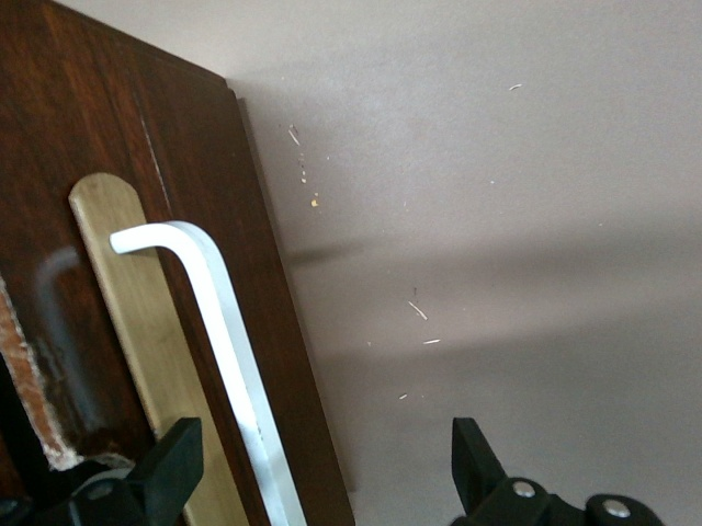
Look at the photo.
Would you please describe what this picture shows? A pale, bent bar is mounted on a tan strip against a dark brown surface, beside a plain greyish surface dotted with small specks, with black gripper parts at the bottom edge.
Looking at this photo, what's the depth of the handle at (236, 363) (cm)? 14.4 centimetres
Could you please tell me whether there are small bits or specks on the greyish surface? Yes, there are several.
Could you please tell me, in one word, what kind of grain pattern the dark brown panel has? Woodgrain
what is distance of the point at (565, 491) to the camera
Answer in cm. 29.2 centimetres
